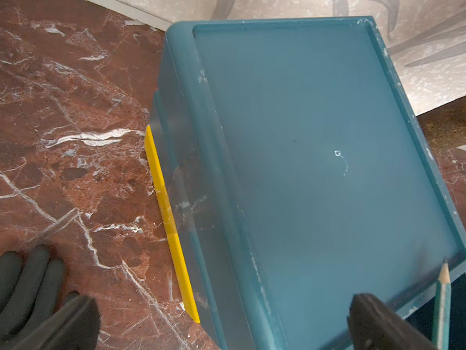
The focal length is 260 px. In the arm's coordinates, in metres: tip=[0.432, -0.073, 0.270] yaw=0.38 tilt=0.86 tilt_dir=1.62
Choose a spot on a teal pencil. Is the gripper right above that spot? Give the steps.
Teal pencil: at (442, 301)
Where the gripper would land: (149, 271)
Error right in the image ≈ 0.170 m
Error up in the image ≈ -0.011 m
Image right, in the arm's axes = (cos(yaw), sin(yaw)) = (cos(0.38), sin(0.38)) = (0.929, 0.371)
Image up, in the arm's axes = (-sin(yaw), cos(yaw)) = (-0.371, 0.929)
Move = error right × image right + error up × image up = 0.170 × (0.929, 0.371) + (-0.011) × (-0.371, 0.929) = (0.162, 0.053) m
New position = tip + move = (0.432, -0.073) + (0.162, 0.053) = (0.594, -0.020) m
Distance to move = √(0.162² + 0.053²) = 0.170 m
Lined up (within 0.02 m)? 0.170 ≥ 0.02, so no
